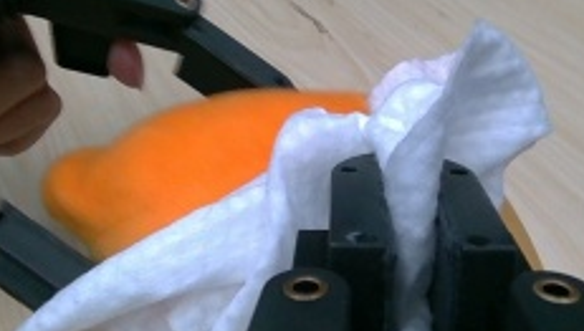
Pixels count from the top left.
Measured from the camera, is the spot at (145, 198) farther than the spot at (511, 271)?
yes
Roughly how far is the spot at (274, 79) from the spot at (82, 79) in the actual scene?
about 21.8cm
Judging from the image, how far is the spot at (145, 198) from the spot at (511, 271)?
about 7.6cm
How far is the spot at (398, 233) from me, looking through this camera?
about 8.6cm
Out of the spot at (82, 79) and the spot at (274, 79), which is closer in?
the spot at (274, 79)
